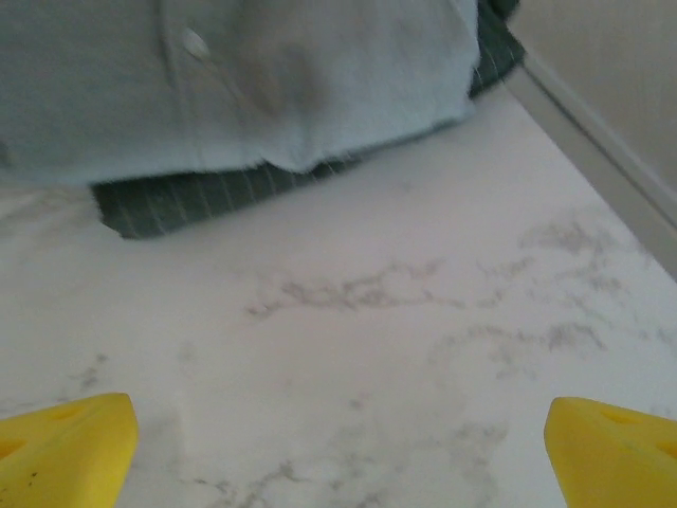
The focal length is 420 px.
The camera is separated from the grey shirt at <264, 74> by 18.3 centimetres.
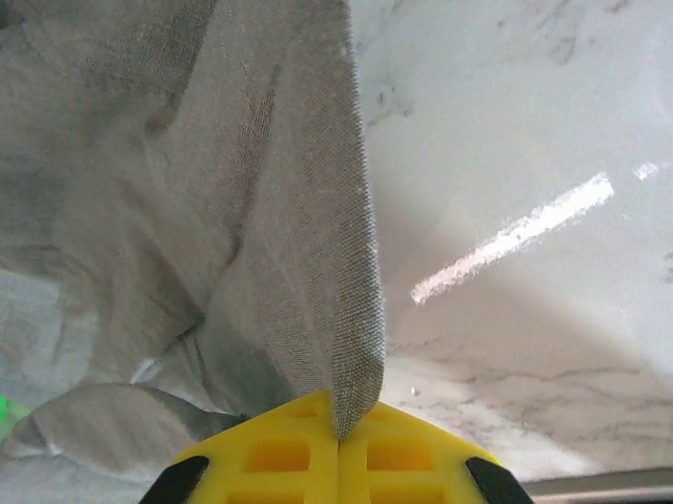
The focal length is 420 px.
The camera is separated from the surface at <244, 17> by 12.9 centimetres.
